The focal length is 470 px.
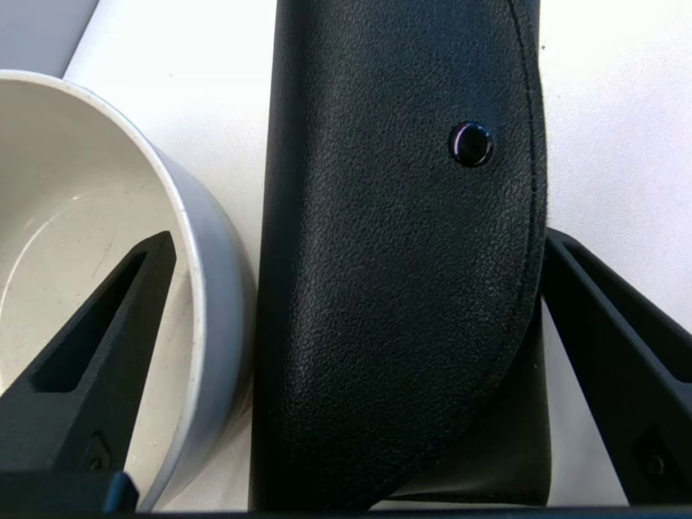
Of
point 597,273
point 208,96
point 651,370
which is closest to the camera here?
point 651,370

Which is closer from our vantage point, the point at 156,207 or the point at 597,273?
the point at 597,273

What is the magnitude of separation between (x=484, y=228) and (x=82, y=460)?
76 millimetres

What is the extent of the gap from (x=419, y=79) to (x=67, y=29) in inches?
5.86

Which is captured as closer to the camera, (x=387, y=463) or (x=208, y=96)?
(x=387, y=463)

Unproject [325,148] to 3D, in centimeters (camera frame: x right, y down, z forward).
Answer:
(-0.4, -2.2, 9.2)

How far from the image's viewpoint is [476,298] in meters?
0.081

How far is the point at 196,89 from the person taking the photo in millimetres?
156

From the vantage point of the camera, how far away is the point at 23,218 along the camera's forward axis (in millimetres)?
137

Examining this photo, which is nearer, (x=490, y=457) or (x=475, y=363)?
(x=475, y=363)

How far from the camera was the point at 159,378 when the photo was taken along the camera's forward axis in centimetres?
14.2

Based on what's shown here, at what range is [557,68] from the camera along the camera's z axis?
135 millimetres

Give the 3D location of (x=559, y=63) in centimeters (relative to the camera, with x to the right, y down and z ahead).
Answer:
(6.0, -5.5, 13.5)

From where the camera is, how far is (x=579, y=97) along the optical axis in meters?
0.133

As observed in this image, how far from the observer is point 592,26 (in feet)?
0.442

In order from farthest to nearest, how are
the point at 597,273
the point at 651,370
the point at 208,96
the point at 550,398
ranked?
1. the point at 208,96
2. the point at 550,398
3. the point at 597,273
4. the point at 651,370

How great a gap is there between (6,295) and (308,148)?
0.384 feet

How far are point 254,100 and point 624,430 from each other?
0.437ft

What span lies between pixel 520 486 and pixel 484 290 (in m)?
0.054

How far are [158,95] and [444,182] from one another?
0.117m

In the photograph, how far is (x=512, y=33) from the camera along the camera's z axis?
0.294ft

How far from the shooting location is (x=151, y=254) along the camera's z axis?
10.4cm

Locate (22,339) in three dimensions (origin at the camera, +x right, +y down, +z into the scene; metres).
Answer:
(-0.102, 0.025, 0.140)
